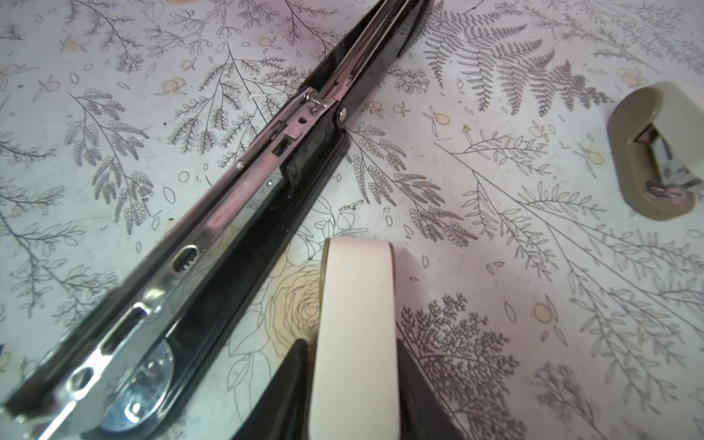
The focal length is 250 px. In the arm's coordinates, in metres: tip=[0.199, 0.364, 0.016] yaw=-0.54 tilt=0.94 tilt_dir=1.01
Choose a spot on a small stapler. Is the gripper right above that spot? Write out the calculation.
Small stapler: pixel (113, 384)
Spot straight below the gripper: (345, 354)
Offset right in the picture ≈ -0.067 m
Offset up in the picture ≈ -0.006 m
Picture right, in the arm's axes = (cos(yaw), sin(yaw)) = (cos(-0.54), sin(-0.54)) = (0.858, -0.514)
Picture up, in the arm's axes = (-sin(yaw), cos(yaw)) = (0.514, 0.858)
Move = offset right × picture right + offset up × picture up = -0.067 × (0.858, -0.514) + (-0.006) × (0.514, 0.858) = (-0.061, 0.029) m
New position = tip + move = (0.199, 0.364) + (-0.061, 0.029) = (0.138, 0.393) m
Length of the move = √((-0.061)² + 0.029²) = 0.068 m
Lined up (within 0.02 m)? 0.068 ≥ 0.02, so no
